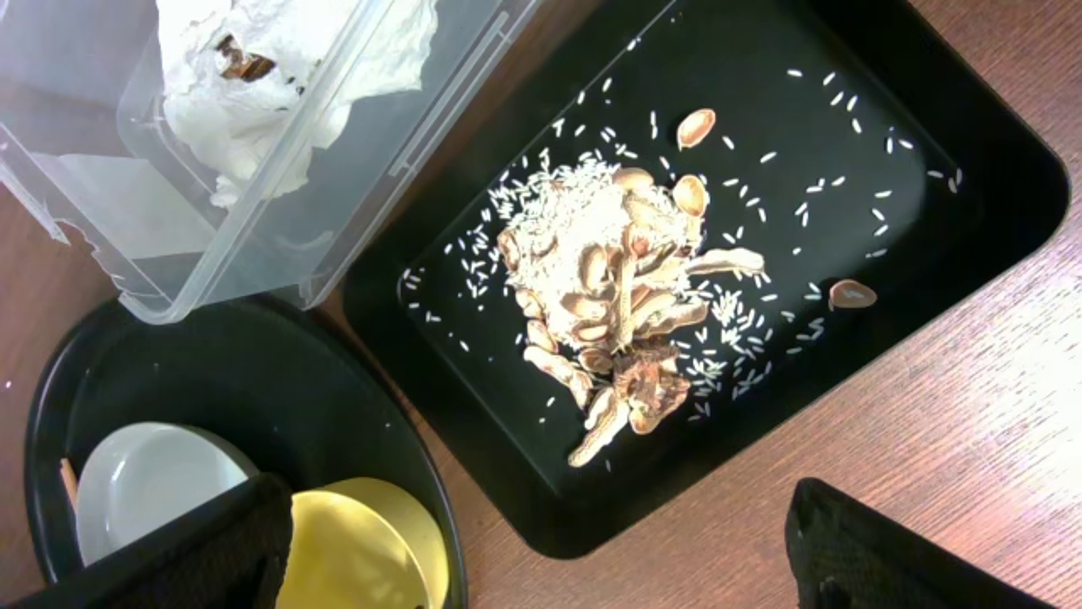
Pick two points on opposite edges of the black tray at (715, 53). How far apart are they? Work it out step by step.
True size ≈ 28.7 cm
Edge pixels: (414, 404), (944, 43)
Size in the image = √((944 - 414)² + (404 - 43)²) = 641 px
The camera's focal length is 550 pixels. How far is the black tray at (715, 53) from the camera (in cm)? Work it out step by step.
Distance from the camera = focal length × true size / size in the image = 550 × 28.7 / 641 = 24.6 cm
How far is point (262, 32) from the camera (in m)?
0.278
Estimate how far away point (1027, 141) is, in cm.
20.4
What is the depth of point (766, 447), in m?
0.276
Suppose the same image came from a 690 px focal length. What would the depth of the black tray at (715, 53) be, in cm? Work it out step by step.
Distance from the camera = focal length × true size / size in the image = 690 × 28.7 / 641 = 30.9 cm
